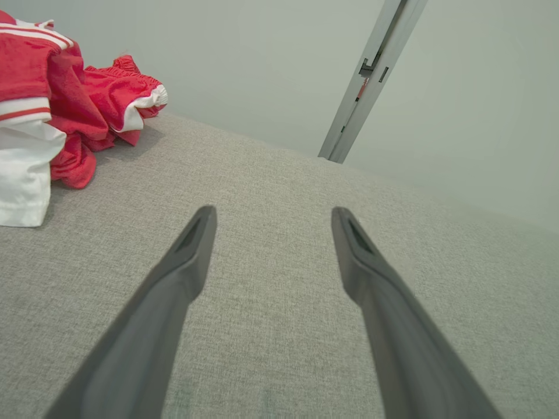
Compared with the spot at 382,219, the spot at 329,89 is farther from the lens by thirty-one centimetres.
Compared with the spot at 483,377, the spot at 541,127 is farther from the lens by fifty-one centimetres.
Compared with the spot at 311,261, the spot at 506,112 is farther from the lens by forty-five centimetres.
